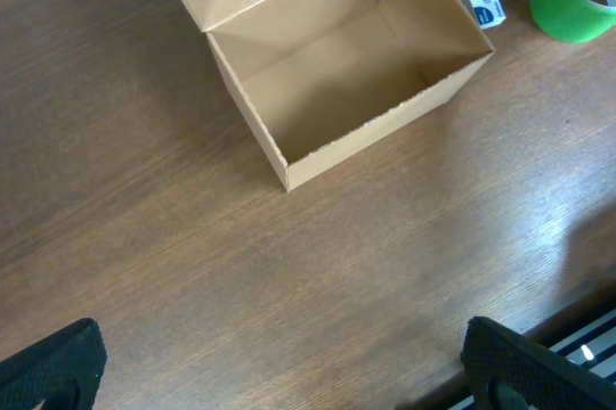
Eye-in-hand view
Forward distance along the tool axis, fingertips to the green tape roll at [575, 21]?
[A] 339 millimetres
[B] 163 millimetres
A
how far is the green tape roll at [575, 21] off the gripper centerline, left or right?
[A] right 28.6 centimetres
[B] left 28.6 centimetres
A
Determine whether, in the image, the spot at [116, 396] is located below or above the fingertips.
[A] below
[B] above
A
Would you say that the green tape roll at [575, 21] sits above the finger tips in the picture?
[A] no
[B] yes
B
